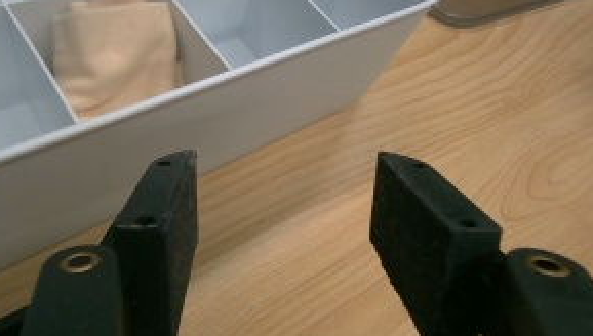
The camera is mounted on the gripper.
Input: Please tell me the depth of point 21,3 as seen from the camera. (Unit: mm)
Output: Estimated at 153 mm.
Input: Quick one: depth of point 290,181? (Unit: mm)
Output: It's roughly 222 mm from the lens.
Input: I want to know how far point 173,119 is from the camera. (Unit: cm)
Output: That's 13.7 cm.
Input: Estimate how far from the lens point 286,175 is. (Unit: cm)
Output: Its depth is about 22.3 cm.
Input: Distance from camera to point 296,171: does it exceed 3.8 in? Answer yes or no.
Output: yes
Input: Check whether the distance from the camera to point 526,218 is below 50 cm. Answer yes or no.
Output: yes
